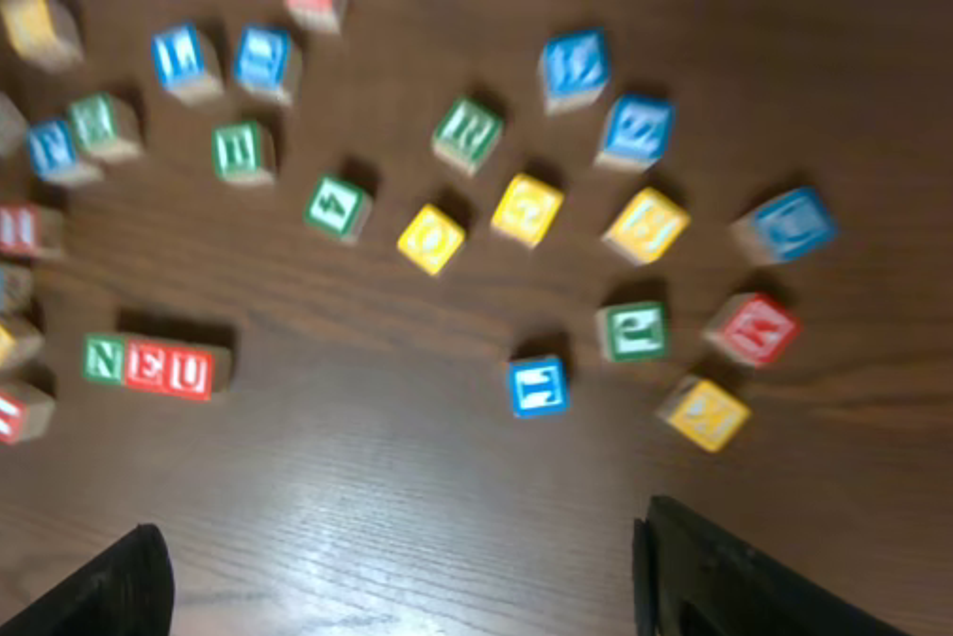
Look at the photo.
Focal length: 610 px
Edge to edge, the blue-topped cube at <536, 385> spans 31 mm.
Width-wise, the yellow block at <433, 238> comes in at 29 mm.
